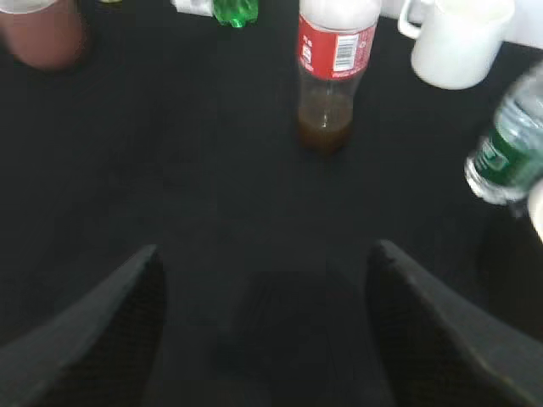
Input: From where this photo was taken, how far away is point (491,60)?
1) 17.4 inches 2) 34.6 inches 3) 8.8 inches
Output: 1
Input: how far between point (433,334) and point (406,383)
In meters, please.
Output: 0.019 meters.
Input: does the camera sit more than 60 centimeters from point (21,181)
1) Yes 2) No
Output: 2
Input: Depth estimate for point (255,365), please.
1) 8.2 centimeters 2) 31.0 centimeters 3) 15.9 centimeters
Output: 2
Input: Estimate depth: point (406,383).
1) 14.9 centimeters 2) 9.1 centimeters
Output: 2
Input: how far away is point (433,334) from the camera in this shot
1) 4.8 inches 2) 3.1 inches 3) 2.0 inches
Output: 2
